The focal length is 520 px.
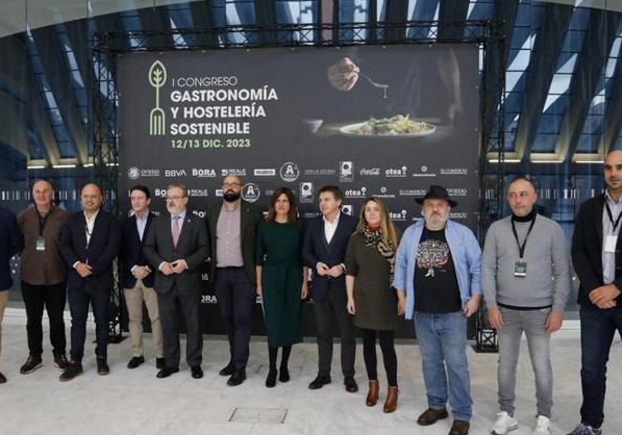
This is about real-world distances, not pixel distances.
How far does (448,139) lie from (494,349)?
6.82 ft

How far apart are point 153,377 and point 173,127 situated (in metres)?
2.46

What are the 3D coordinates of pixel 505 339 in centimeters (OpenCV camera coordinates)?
(122, 76, 329)

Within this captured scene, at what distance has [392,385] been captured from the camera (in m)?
3.67

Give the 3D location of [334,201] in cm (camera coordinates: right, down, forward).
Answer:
(18, -12, 396)

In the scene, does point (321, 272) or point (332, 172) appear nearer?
point (321, 272)

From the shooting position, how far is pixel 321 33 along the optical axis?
6346 mm

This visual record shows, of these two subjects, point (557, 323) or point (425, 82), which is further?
point (425, 82)

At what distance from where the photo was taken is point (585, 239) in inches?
121

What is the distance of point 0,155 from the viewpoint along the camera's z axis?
22.1 feet

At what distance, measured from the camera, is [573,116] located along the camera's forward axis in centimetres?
635

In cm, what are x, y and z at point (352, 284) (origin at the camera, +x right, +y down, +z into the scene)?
(30, 48, 374)

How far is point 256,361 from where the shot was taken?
4.78 metres

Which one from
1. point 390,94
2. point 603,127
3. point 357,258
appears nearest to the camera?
point 357,258

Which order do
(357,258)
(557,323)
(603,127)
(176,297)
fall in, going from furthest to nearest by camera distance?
(603,127) > (176,297) > (357,258) > (557,323)

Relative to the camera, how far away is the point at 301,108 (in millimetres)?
5213

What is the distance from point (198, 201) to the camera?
529 centimetres

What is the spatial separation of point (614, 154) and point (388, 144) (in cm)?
241

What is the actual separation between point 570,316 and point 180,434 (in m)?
4.88

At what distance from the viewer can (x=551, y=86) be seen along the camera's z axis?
642cm

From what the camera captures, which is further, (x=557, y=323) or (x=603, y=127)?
(x=603, y=127)

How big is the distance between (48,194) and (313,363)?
2.75 meters

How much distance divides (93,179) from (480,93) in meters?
4.75
